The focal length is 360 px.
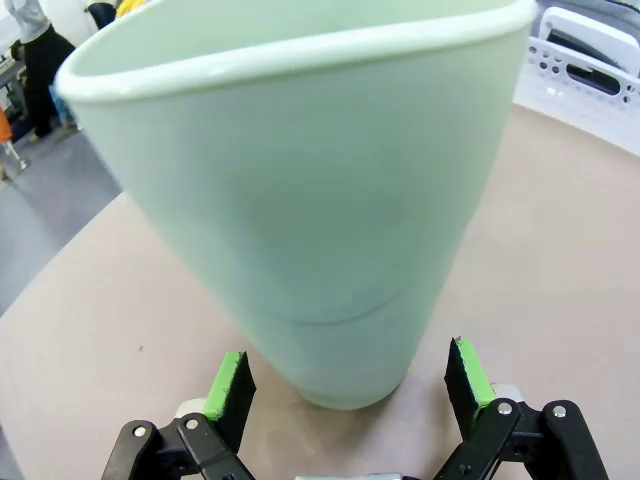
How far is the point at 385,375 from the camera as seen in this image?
0.12m

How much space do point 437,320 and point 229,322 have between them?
0.11 metres

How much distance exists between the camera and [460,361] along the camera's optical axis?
4.83 inches

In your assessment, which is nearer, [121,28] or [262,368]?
[121,28]

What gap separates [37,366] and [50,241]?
2.09m

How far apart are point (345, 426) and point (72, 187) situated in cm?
256.2

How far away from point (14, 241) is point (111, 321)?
2500 millimetres

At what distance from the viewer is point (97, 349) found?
0.19 metres

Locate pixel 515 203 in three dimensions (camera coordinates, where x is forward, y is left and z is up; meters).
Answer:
(0.219, -0.127, 0.037)

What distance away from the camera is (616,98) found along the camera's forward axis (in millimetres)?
216

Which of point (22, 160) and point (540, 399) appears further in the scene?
point (22, 160)

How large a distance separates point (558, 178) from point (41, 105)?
3.56m

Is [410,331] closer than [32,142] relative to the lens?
Yes

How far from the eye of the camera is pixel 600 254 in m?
0.19

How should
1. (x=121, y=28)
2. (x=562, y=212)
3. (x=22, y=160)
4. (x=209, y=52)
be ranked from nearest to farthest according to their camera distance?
(x=121, y=28) < (x=209, y=52) < (x=562, y=212) < (x=22, y=160)

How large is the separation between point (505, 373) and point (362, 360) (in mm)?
100

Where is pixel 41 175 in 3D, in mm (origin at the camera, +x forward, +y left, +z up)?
(2177, 2266, 654)

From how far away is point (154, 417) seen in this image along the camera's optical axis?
162mm

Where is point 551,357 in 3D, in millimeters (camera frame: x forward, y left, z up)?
(156, -115, -51)

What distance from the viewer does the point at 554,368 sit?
153mm

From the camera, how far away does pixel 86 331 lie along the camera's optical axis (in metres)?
0.20

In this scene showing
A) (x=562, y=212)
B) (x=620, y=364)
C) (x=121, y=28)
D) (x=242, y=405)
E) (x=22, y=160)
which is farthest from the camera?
(x=22, y=160)

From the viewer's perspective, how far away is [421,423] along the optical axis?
0.15 metres
